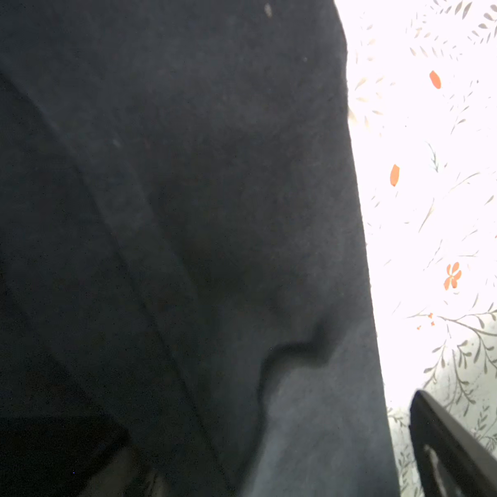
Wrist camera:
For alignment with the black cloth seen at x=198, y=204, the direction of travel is left.
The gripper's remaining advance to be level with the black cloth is 2.3 cm.
